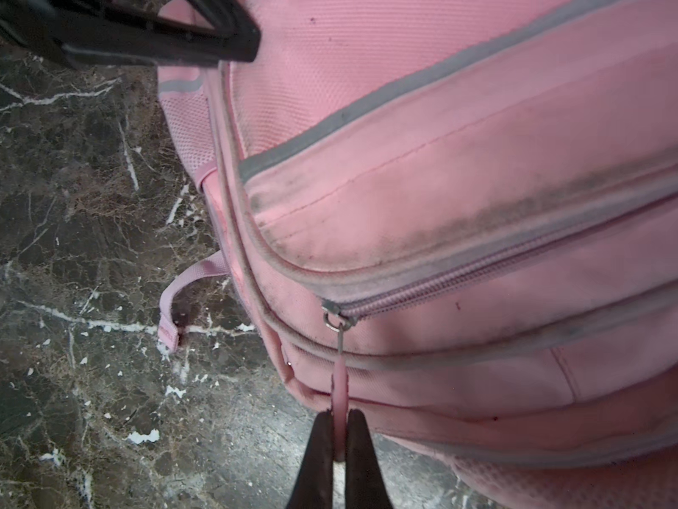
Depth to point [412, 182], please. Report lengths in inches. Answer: I'd estimate 3.6 inches.
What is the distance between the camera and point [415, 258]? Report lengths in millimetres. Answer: 84 millimetres.
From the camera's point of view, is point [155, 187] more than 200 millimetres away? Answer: yes
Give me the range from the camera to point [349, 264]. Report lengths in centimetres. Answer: It's about 9.2 centimetres away.
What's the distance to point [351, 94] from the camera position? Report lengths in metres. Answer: It's 0.105 metres away.
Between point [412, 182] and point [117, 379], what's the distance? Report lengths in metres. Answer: Looks like 0.295 metres.
